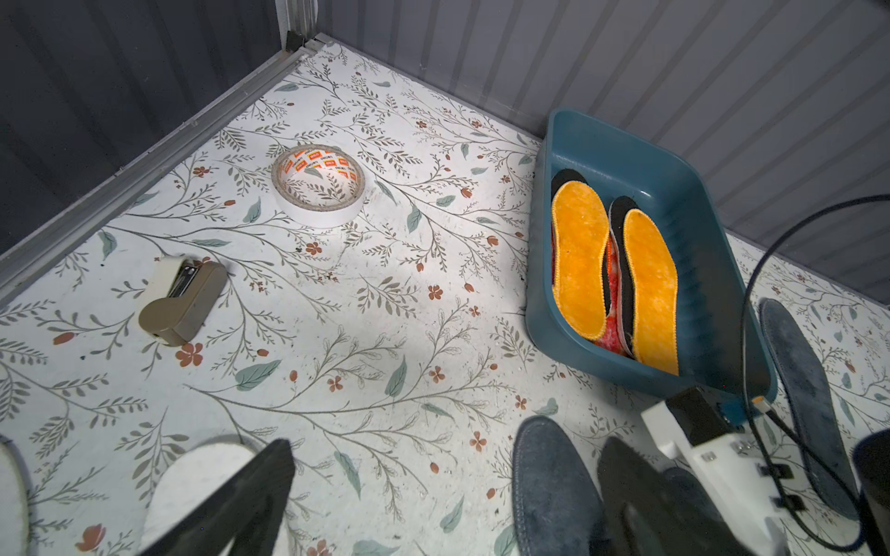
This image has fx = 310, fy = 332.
If I drag the tape roll straight toward the orange-yellow insole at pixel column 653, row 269, which way does it move in the image, left or right?
right
Sliding the tape roll toward the orange-yellow insole? Push it right or left, as the camera sees it?
right
